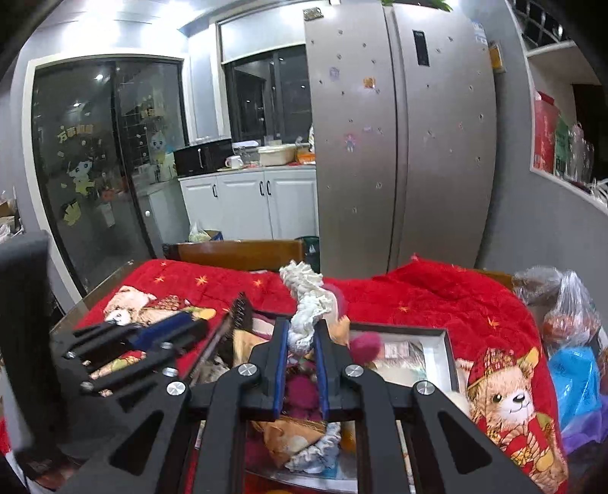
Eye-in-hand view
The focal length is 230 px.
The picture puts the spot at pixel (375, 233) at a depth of 113.2 centimetres.
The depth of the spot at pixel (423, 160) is 85.6 centimetres.
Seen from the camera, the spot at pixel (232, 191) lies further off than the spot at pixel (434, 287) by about 135.3 centimetres.
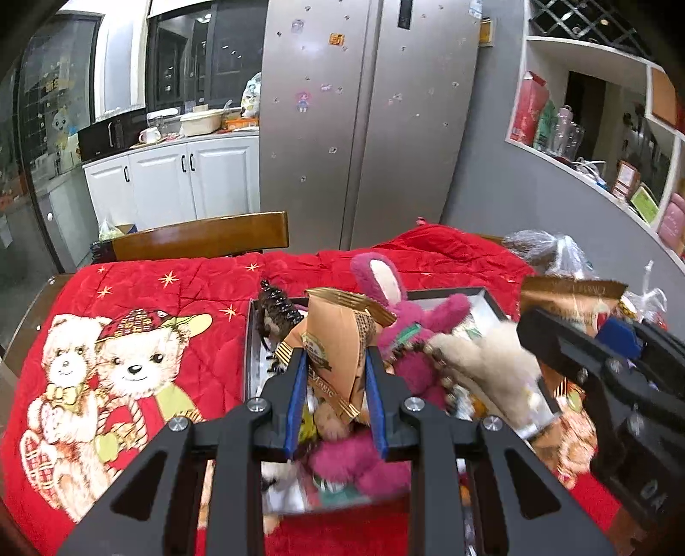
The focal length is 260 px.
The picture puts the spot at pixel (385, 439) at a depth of 6.8 centimetres.
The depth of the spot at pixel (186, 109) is 130.6 centimetres.
